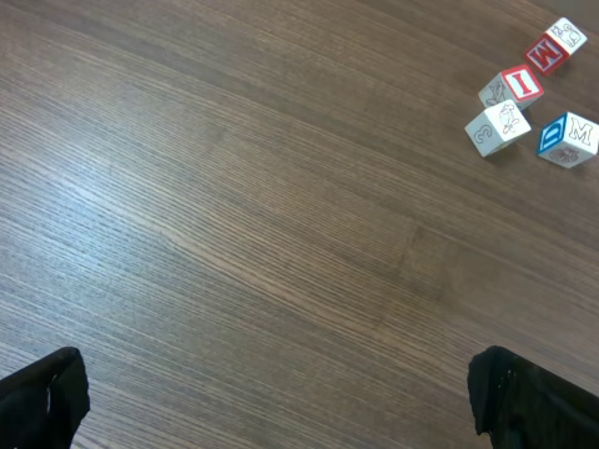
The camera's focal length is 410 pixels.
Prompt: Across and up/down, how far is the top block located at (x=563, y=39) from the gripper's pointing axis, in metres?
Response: To center the top block located at (x=563, y=39) on the tool axis, the gripper moves 0.242m right and 0.065m up.

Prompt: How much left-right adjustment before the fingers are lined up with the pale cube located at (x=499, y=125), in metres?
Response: The sideways correction needed to align the end effector with the pale cube located at (x=499, y=125) is 0.166m right.

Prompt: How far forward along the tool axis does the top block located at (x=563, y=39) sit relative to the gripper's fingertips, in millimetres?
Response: The forward distance from the fingertips along the gripper's axis to the top block located at (x=563, y=39) is 315mm.

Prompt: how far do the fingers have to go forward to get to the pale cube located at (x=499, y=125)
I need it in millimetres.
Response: Moving straight along its axis, the tool tip reaches the level of the pale cube located at (x=499, y=125) after 245mm.

